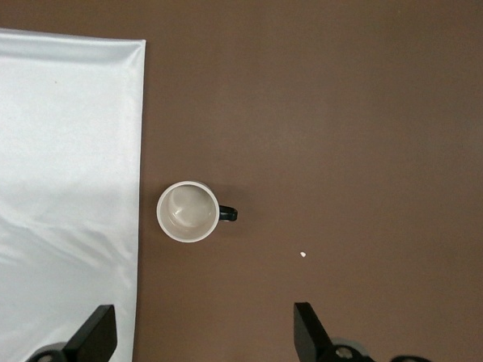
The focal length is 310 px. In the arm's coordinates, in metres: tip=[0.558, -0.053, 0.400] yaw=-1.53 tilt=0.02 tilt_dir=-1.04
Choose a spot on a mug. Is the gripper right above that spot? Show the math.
Mug: pixel (188, 210)
Spot straight below the gripper: (213, 210)
Offset right in the picture ≈ -0.044 m
Offset up in the picture ≈ -0.010 m
Picture right, in the arm's axes = (cos(yaw), sin(yaw)) = (cos(-1.53), sin(-1.53)) = (0.041, -0.999)
Picture up, in the arm's axes = (-sin(yaw), cos(yaw)) = (0.999, 0.041)
Move = offset right × picture right + offset up × picture up = -0.044 × (0.041, -0.999) + (-0.010) × (0.999, 0.041) = (-0.012, 0.044) m
New position = tip + move = (0.558, -0.053) + (-0.012, 0.044) = (0.546, -0.009) m
Length of the move = √((-0.012)² + 0.044²) = 0.046 m
Lined up (within 0.02 m)? 0.046 ≥ 0.02, so no
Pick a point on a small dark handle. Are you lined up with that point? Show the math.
Small dark handle: pixel (228, 213)
Spot straight below the gripper: (213, 210)
Offset right in the picture ≈ 0.024 m
Offset up in the picture ≈ -0.006 m
Picture right, in the arm's axes = (cos(yaw), sin(yaw)) = (cos(-1.53), sin(-1.53)) = (0.041, -0.999)
Picture up, in the arm's axes = (-sin(yaw), cos(yaw)) = (0.999, 0.041)
Move = offset right × picture right + offset up × picture up = 0.024 × (0.041, -0.999) + (-0.006) × (0.999, 0.041) = (-0.005, -0.024) m
New position = tip + move = (0.558, -0.053) + (-0.005, -0.024) = (0.553, -0.077) m
Length of the move = √((-0.005)² + (-0.024)²) = 0.025 m
Lined up (within 0.02 m)? 0.025 ≥ 0.02, so no
